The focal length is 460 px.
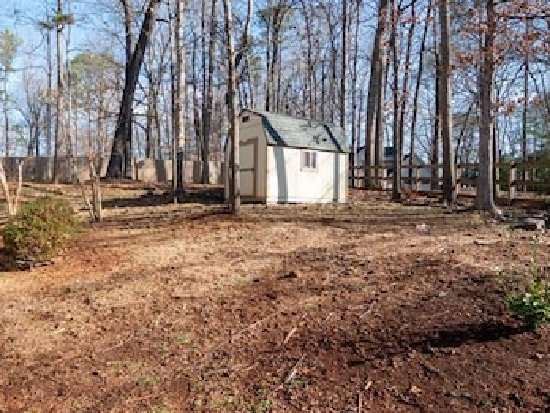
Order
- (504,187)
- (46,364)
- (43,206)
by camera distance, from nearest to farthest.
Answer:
(46,364)
(43,206)
(504,187)

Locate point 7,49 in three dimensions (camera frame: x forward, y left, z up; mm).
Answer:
(30864, 19270, 11281)

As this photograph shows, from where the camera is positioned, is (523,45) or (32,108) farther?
(32,108)

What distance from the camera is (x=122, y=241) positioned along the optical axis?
864cm

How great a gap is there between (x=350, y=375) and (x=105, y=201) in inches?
507

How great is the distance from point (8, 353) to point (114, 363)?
3.60 ft

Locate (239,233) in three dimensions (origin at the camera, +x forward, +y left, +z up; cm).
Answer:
(883, 72, -51)

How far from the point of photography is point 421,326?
13.2 ft

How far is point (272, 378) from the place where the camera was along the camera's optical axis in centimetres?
347

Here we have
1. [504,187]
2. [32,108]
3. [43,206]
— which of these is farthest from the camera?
[32,108]

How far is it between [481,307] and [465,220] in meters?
5.85

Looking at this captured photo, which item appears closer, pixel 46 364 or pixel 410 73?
pixel 46 364

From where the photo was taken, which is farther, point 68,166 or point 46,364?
point 68,166

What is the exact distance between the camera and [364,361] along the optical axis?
358cm

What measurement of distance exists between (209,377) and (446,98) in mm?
10481

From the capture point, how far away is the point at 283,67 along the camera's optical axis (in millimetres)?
32843

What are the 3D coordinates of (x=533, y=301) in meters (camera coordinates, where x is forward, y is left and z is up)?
(3.76, -1.87, -0.71)

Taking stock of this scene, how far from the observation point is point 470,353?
140 inches

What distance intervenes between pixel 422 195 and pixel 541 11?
7.42 m

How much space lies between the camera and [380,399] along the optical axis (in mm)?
3127

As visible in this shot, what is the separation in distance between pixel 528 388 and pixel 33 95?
43184mm

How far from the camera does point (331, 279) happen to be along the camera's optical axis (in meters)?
5.67

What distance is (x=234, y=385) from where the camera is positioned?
3413 mm
